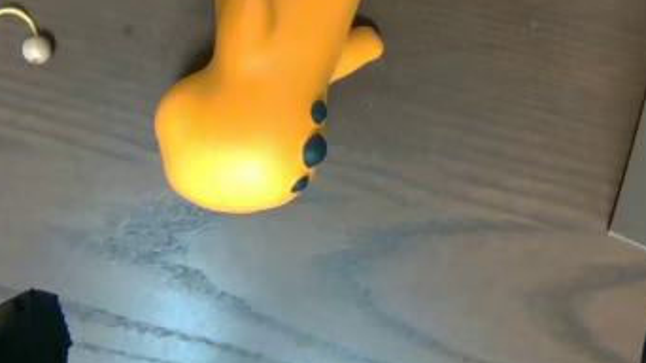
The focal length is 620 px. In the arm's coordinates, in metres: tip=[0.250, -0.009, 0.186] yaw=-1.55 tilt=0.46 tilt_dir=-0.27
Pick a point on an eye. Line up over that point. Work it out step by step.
Eye: at (314, 146)
Going straight down, the gripper lands at: (292, 191)
Offset right in the picture ≈ 0.008 m
Offset up in the picture ≈ 0.018 m
Picture right, in the arm's axes = (cos(yaw), sin(yaw)) = (cos(-1.55), sin(-1.55)) = (0.021, -1.000)
Picture up, in the arm's axes = (-sin(yaw), cos(yaw)) = (1.000, 0.021)
Move = offset right × picture right + offset up × picture up = 0.008 × (0.021, -1.000) + 0.018 × (1.000, 0.021) = (0.018, -0.008) m
Goal = tip + move = (0.250, -0.009) + (0.018, -0.008) = (0.268, -0.017) m
Distance to move = √(0.018² + (-0.008)²) = 0.01970 m
Lined up before the move (within 0.02 m)? 0.01970 < 0.02, so yes
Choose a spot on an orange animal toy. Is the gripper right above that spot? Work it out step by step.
Orange animal toy: at (242, 110)
Going straight down, the gripper lands at: (292, 191)
Offset right in the picture ≈ -0.019 m
Offset up in the picture ≈ 0.031 m
Picture right, in the arm's axes = (cos(yaw), sin(yaw)) = (cos(-1.55), sin(-1.55)) = (0.021, -1.000)
Picture up, in the arm's axes = (-sin(yaw), cos(yaw)) = (1.000, 0.021)
Move = offset right × picture right + offset up × picture up = -0.019 × (0.021, -1.000) + 0.031 × (1.000, 0.021) = (0.031, 0.020) m
Goal = tip + move = (0.250, -0.009) + (0.031, 0.020) = (0.281, 0.011) m
Distance to move = √(0.031² + 0.020²) = 0.037 m
Lined up (within 0.02 m)? 0.037 ≥ 0.02, so no
